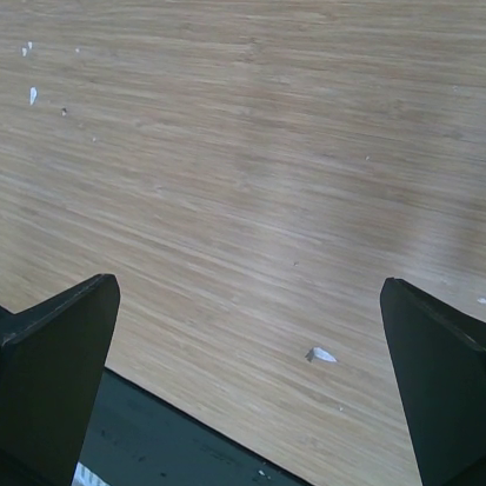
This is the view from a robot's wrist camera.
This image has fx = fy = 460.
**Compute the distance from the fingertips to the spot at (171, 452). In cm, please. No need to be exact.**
29 centimetres

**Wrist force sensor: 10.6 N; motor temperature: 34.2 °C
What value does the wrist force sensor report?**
The wrist force sensor reports 10.6 N.

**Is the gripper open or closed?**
The gripper is open.

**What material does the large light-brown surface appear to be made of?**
Wood or bamboo

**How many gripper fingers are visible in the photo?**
Two

